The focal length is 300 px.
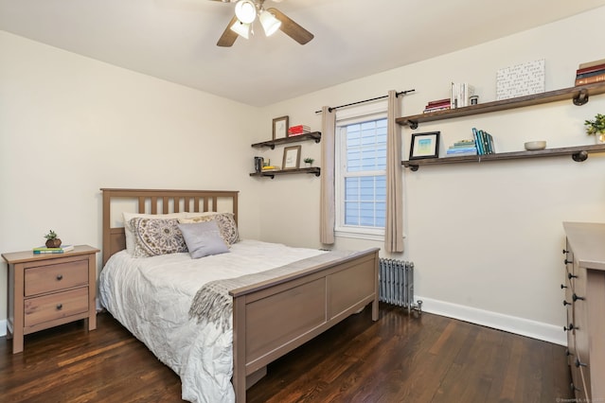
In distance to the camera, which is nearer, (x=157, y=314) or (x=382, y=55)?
(x=157, y=314)

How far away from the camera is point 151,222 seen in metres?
2.83

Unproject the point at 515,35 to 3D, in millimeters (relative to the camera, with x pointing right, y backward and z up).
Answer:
(1792, -2484, 1398)

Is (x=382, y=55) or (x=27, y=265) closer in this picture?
(x=27, y=265)

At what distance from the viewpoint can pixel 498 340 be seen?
92.9 inches

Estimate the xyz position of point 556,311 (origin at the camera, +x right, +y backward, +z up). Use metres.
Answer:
(2.01, -2.33, -0.87)

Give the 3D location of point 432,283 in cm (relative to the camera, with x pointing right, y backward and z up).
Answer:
(129, -294, -82)

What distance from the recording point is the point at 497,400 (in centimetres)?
167

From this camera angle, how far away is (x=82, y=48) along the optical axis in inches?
107

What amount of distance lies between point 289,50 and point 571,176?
8.37 ft

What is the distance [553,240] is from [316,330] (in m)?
2.00

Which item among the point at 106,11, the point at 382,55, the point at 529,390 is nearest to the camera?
the point at 529,390

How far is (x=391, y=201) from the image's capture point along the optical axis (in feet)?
10.1

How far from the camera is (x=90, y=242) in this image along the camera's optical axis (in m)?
2.93

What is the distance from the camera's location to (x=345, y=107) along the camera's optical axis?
3536mm

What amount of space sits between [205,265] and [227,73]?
212 centimetres

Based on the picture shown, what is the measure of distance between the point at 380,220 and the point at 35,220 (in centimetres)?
334

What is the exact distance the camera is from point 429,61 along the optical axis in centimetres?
294

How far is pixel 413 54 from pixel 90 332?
151 inches

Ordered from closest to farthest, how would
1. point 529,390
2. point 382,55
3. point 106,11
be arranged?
point 529,390 → point 106,11 → point 382,55

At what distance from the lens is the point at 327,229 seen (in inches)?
141

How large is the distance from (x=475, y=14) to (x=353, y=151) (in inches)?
68.8

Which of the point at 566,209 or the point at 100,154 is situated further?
the point at 100,154
